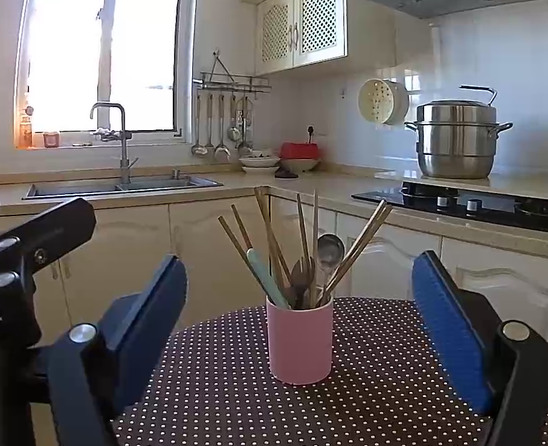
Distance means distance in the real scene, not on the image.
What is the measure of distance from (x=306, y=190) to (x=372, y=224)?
969 millimetres

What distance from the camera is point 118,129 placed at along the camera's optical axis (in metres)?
1.630

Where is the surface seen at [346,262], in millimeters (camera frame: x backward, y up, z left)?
(-442, -49, -86)

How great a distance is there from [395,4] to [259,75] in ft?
3.036

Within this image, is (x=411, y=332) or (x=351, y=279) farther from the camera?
(x=351, y=279)

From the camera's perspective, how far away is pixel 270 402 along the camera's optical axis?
397 mm

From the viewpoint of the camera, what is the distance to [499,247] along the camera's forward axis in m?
0.735

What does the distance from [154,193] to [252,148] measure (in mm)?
901

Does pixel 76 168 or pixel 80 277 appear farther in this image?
pixel 76 168

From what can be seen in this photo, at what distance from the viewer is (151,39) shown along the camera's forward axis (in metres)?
1.728

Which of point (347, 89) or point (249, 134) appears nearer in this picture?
point (347, 89)

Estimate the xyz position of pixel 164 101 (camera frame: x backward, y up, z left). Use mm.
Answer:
(-1853, 629, 596)

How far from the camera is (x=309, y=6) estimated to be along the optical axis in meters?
1.521

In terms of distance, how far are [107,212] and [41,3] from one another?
47.22 inches

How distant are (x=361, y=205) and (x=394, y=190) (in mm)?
274

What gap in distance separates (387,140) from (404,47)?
17.62 inches

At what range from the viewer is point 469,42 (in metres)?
1.202

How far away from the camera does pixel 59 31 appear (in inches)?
56.89

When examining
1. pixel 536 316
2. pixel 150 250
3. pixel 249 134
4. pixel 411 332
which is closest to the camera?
pixel 411 332

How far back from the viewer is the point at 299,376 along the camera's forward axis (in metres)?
0.426

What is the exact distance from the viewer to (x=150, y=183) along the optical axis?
1.606m

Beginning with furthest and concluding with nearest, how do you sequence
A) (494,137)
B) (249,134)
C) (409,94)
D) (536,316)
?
(249,134), (409,94), (494,137), (536,316)

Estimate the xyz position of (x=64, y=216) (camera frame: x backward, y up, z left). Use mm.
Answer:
(-124, -1, 78)
